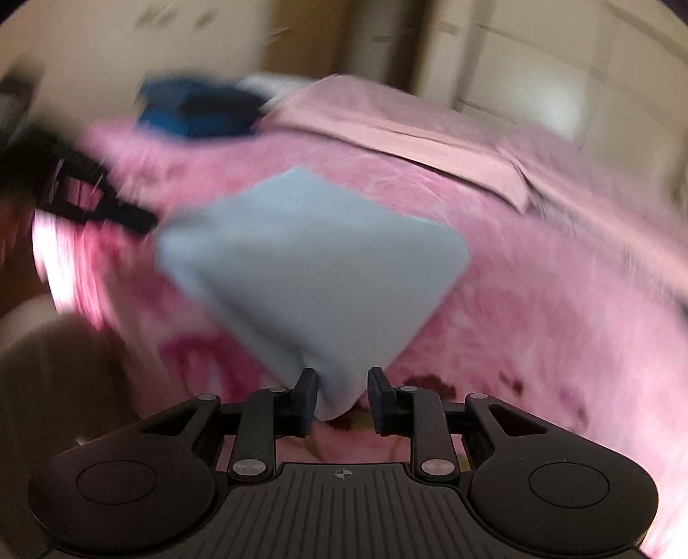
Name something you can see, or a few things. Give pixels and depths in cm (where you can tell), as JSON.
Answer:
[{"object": "light blue garment", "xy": [310, 267]}, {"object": "pink bedspread", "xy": [538, 301], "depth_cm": 31.0}]

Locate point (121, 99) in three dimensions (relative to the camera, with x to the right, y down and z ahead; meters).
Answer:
(-1.197, -1.066, 1.184)

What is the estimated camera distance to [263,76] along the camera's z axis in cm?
94.6

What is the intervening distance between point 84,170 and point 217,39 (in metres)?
2.00

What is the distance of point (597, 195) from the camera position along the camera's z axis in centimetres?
59.6

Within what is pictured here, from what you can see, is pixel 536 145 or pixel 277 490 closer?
pixel 277 490

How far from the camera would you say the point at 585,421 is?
0.17 meters

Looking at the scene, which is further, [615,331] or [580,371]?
[615,331]

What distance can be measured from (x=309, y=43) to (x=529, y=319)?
2447 mm

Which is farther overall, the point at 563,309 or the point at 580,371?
the point at 563,309

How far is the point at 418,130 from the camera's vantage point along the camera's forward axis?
2.323 ft

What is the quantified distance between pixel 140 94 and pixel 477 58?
211.9 centimetres

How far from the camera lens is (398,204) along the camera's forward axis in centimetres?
47.5

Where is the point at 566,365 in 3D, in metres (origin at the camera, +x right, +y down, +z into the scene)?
(0.194, 0.060, 0.223)

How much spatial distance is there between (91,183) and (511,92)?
2.37 metres

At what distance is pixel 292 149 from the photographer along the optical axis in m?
0.62

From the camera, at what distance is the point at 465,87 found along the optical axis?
178.3cm

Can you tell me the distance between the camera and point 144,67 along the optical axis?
117.5 cm
